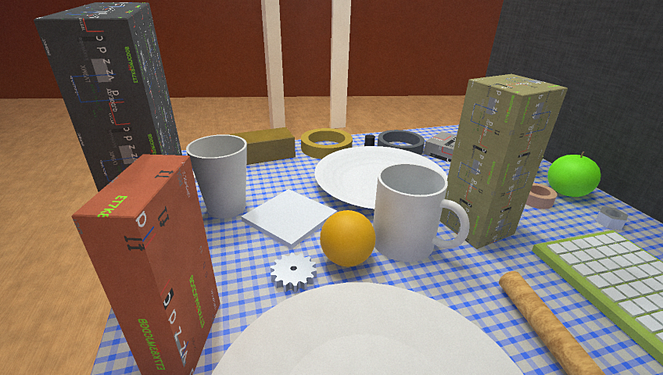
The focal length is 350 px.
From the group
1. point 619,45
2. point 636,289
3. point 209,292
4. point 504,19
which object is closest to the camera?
point 209,292

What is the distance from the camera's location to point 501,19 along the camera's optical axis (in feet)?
2.48

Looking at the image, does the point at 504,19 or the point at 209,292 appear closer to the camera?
the point at 209,292

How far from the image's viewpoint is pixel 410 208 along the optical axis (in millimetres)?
391

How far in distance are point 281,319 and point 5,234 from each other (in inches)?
68.90

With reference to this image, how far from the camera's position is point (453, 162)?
45.6 centimetres

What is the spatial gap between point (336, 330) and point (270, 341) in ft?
0.21

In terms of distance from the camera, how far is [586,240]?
1.472 ft

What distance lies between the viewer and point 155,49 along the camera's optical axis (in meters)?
0.41

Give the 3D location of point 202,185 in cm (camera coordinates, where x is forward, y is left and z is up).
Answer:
(47.3, 17.6, 0.3)

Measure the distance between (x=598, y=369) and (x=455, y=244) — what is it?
166mm

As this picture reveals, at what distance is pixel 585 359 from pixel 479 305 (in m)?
0.10

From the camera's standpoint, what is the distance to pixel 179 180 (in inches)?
10.38

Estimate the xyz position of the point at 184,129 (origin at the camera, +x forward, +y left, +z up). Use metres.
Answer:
(2.541, 1.079, 0.427)

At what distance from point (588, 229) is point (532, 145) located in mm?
199

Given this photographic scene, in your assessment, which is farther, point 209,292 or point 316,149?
point 316,149

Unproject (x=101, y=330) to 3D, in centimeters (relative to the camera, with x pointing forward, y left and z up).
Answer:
(108.2, 71.8, -44.5)

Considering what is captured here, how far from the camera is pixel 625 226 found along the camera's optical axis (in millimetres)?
504

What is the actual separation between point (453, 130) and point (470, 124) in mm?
427

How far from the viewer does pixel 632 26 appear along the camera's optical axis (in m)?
0.52

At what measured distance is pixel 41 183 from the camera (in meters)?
1.83

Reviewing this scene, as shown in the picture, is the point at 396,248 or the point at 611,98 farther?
the point at 611,98

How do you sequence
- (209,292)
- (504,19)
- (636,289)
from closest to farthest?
(209,292), (636,289), (504,19)
